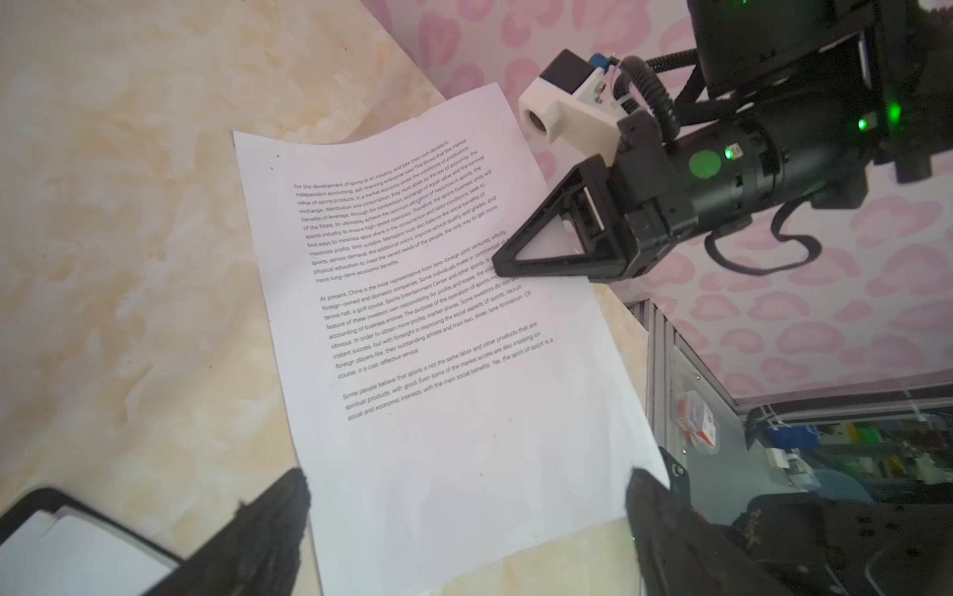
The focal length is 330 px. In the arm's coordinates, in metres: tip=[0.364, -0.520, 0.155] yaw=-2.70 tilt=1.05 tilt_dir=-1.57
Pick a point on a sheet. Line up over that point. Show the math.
Sheet: at (471, 433)
Where the gripper would land: (319, 480)
Offset right in the picture: about 0.079 m
Offset up in the picture: about 0.025 m
Picture right, in the arm's axes = (cos(yaw), sin(yaw)) = (cos(-2.70), sin(-2.70)) = (-0.904, -0.427)
Picture up, in the arm's axes = (-sin(yaw), cos(yaw)) = (0.427, -0.904)
Move = offset right * picture right + offset up * picture up = 0.079 * (-0.904, -0.427) + 0.025 * (0.427, -0.904) = (-0.061, -0.056) m
Target = tip + move = (0.364, -0.520) + (-0.061, -0.056) = (0.303, -0.576) m
Distance to move = sqrt((-0.061)^2 + (-0.056)^2) = 0.083 m
Lined up before moving (within 0.02 m)? 0.083 >= 0.02, so no
